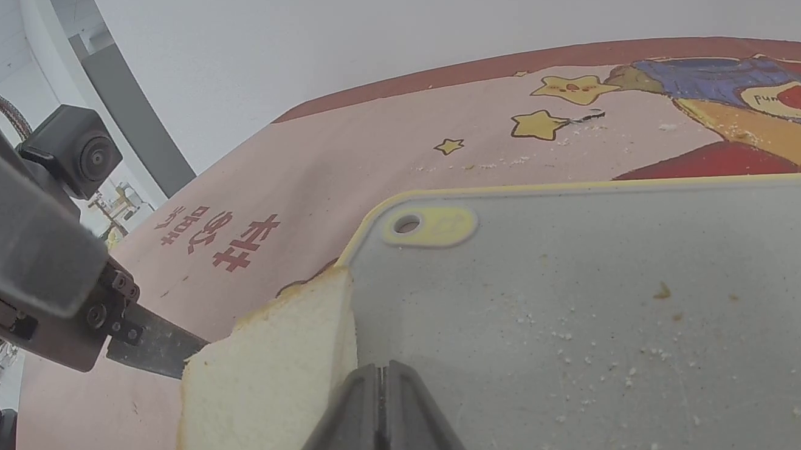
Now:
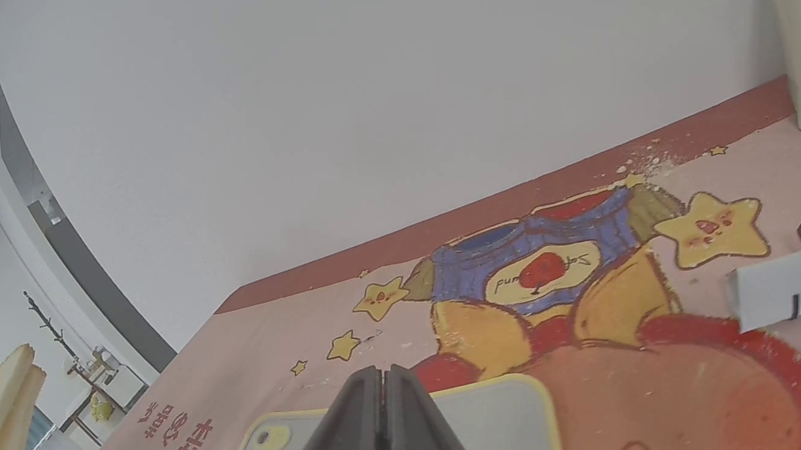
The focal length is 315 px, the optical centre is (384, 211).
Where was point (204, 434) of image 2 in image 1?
[264, 234]
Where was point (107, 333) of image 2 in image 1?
[135, 169]
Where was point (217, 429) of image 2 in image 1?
[289, 224]
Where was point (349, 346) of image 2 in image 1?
[550, 125]
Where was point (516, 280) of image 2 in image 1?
[777, 99]
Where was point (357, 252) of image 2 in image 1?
[497, 61]
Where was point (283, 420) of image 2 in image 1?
[452, 204]
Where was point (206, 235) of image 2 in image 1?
[280, 30]
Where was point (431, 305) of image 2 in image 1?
[670, 99]
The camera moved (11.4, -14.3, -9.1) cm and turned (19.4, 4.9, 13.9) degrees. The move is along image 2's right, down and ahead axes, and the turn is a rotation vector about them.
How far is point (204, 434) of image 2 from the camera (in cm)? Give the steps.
In image 1: (264, 234)
Lens distortion: too large to triangulate
Depth ≈ 27.4 cm
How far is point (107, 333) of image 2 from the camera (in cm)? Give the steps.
In image 1: (135, 169)
Lens distortion: too large to triangulate
Depth ≈ 187.2 cm
